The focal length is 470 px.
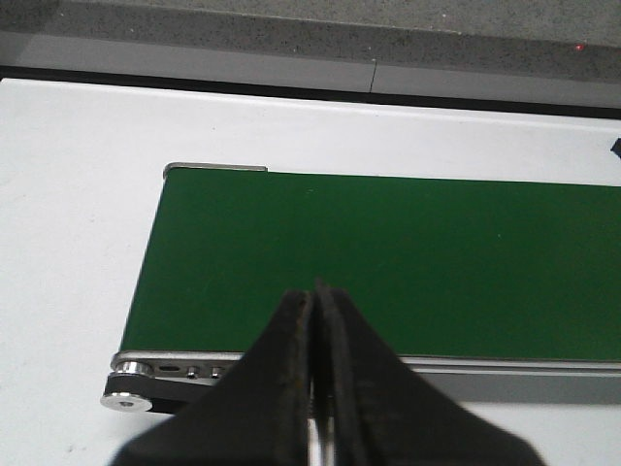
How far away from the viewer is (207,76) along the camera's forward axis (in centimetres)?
53.8

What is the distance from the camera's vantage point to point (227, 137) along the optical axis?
499 mm

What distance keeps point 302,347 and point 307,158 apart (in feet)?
1.347

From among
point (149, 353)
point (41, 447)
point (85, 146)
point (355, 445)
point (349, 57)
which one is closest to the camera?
point (355, 445)

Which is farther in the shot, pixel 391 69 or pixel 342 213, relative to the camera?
pixel 391 69

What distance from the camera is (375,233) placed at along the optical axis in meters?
0.344

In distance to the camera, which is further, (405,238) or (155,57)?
(155,57)

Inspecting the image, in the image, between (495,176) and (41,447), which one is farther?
(495,176)

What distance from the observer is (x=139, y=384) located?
262 mm

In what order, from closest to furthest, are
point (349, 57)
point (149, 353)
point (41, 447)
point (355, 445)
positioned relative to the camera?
point (355, 445) < point (149, 353) < point (41, 447) < point (349, 57)

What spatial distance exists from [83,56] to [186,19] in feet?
0.434

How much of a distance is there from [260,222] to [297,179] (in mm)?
52

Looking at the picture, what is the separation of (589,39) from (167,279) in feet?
1.556

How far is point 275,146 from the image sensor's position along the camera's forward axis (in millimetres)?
496

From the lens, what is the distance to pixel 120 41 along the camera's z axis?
502 millimetres

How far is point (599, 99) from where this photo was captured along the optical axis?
1.804 feet

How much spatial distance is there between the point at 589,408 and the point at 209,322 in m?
0.273

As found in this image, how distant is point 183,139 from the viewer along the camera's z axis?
49.2 cm

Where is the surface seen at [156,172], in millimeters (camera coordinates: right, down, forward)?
(-149, -38, 459)

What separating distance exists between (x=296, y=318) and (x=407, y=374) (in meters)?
0.028

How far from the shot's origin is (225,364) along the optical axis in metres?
0.276

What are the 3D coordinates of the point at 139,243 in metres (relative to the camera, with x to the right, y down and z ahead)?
(-0.146, 0.027, 0.404)

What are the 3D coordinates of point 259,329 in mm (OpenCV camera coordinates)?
(-31, 71, 287)
